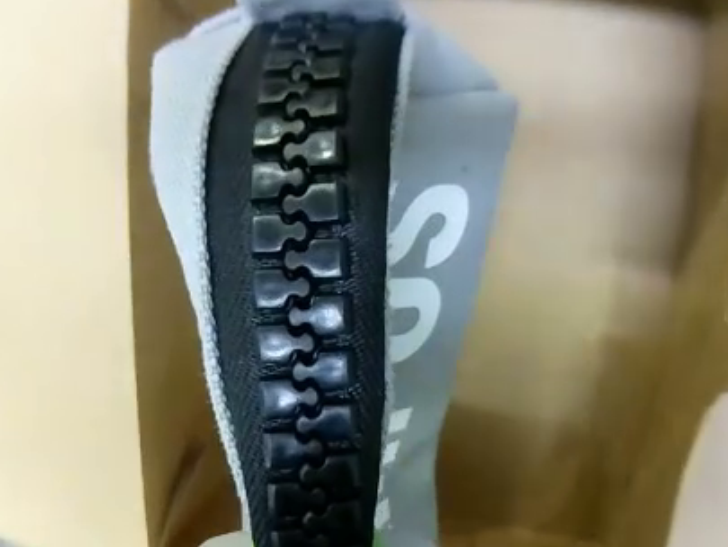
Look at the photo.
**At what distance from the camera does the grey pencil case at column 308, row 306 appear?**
About 8.5 cm.

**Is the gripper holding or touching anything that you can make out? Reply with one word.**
Unclear

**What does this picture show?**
It shows a close-up of a pale grey fabric item with a chunky black zip and white lettering, in front of what looks like a brown cardboard box.

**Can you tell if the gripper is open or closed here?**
No, the gripper's jaws can't be seen clearly enough to tell.

